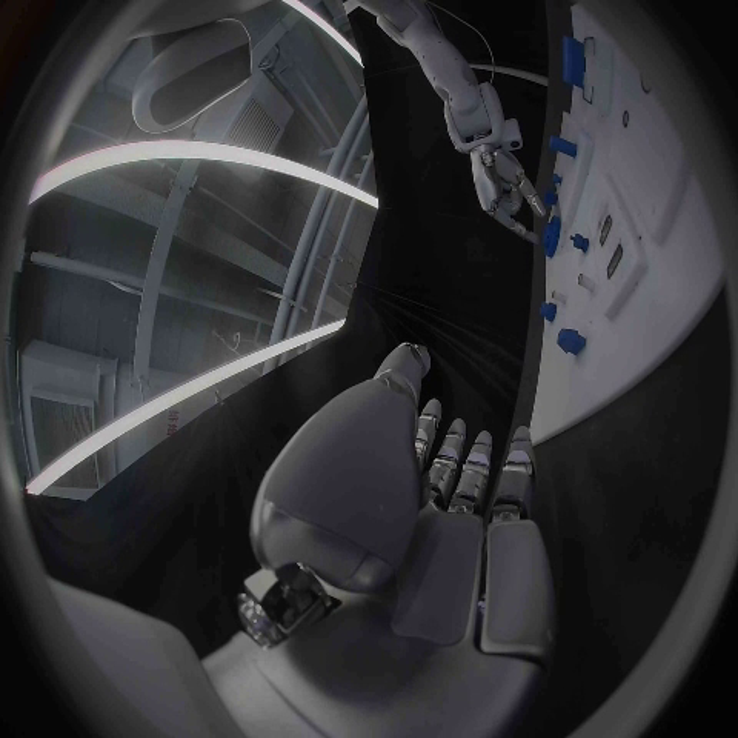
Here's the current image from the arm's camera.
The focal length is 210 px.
(1) depth of the surface at x=186, y=334
Solution: 1.78 m
(2) depth of the surface at x=202, y=440
Solution: 0.64 m
(3) depth of the surface at x=211, y=452
Solution: 0.61 m
(4) depth of the surface at x=242, y=294
Solution: 2.11 m
